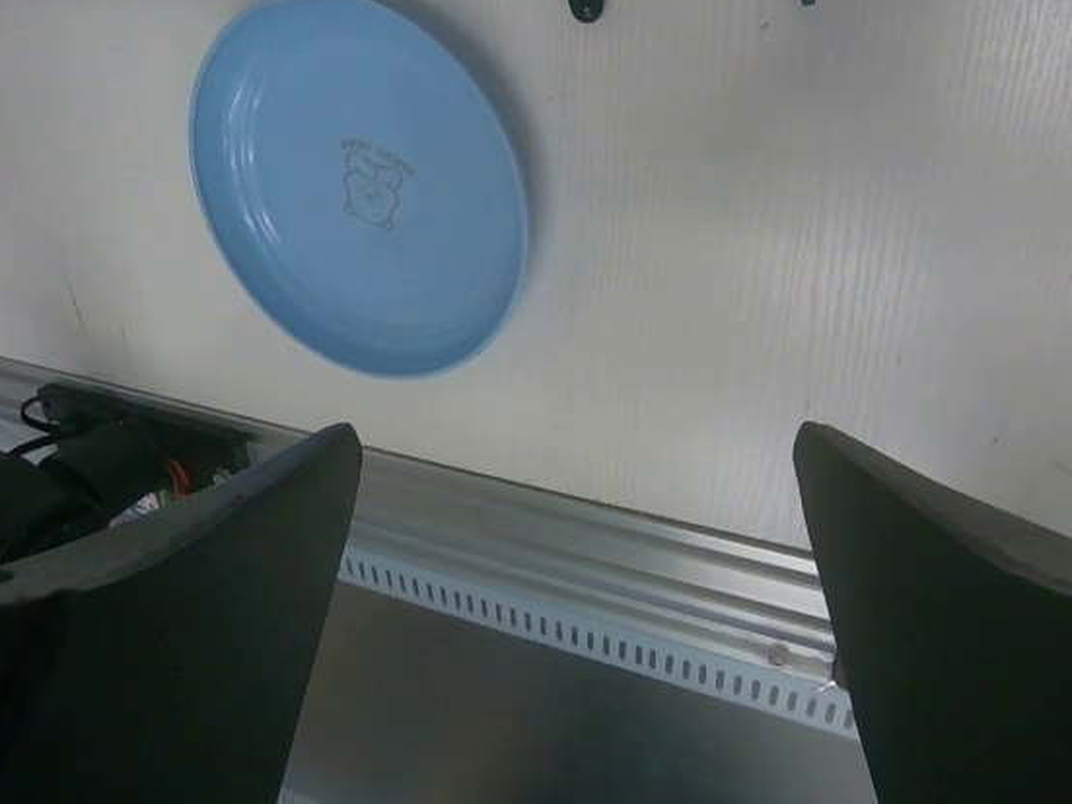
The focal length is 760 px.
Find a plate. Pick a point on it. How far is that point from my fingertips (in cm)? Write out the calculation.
Where the fingertips would meet: at (569, 437), depth ≈ 14.9 cm
Plate: at (360, 180), depth ≈ 39.5 cm
Ahead = object depth − fingertip depth = 39.5 − 14.9 = 24.6 cm
Right of the fingertips ≈ -11.1 cm
Down from the fingertips ≈ -10.5 cm
Straight-line distance = √(ahead² + right² + down²) = √(24.6² + (-11.1)² + (-10.5)²) = 29.0 cm
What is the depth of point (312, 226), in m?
0.42
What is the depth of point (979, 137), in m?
0.29
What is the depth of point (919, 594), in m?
0.10
